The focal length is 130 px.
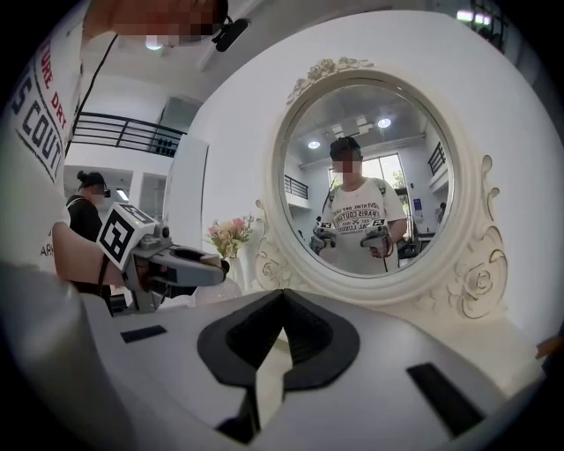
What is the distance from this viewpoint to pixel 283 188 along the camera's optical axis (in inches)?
16.68

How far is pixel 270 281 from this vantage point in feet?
1.322

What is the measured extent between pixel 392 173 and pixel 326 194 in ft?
0.560

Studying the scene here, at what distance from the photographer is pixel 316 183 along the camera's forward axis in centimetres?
36.5

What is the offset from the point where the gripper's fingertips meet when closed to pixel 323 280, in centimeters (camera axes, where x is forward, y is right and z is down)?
(18.2, 10.1, 7.9)

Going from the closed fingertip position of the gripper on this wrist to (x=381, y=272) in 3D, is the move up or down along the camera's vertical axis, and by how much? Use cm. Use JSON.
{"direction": "down", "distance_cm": 5.2}

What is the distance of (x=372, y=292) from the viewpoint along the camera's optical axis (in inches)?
8.74

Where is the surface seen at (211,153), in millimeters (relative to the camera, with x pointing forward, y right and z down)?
(926, -574, -567)

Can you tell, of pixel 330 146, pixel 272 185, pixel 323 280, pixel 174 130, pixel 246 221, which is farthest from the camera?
pixel 174 130

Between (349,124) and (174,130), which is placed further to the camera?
(174,130)

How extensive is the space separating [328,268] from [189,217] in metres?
1.031

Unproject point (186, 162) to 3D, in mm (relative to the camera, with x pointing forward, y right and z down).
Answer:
(887, -787, -501)

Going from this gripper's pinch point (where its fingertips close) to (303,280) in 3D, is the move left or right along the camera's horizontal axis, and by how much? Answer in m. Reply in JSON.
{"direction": "right", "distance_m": 0.061}

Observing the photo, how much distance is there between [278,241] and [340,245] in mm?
169

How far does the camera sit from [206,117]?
1.307 metres

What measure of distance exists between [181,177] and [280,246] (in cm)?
101.5

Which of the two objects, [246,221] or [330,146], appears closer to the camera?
[330,146]

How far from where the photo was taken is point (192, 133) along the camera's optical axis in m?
1.892

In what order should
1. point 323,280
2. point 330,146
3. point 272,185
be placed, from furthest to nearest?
1. point 272,185
2. point 330,146
3. point 323,280

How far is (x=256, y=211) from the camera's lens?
1.502ft

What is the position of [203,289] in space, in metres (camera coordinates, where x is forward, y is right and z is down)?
(0.168, -0.118, 0.097)

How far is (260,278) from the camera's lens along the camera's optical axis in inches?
17.11

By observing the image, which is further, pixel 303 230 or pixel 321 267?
pixel 303 230

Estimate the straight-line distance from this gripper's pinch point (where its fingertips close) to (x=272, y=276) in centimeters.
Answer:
30.6

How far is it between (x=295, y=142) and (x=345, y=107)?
0.195m

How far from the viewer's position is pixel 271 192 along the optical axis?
408 mm

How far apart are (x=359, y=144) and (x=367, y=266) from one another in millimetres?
304
